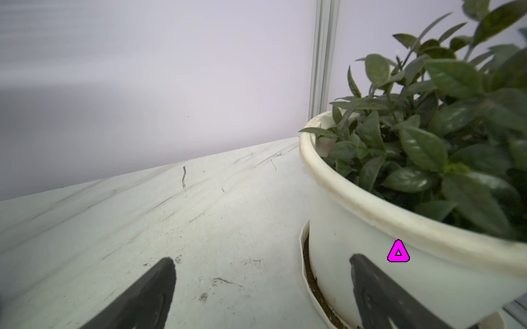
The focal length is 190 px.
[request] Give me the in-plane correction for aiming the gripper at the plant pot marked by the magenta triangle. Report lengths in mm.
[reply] right: 68mm, then up: 10mm
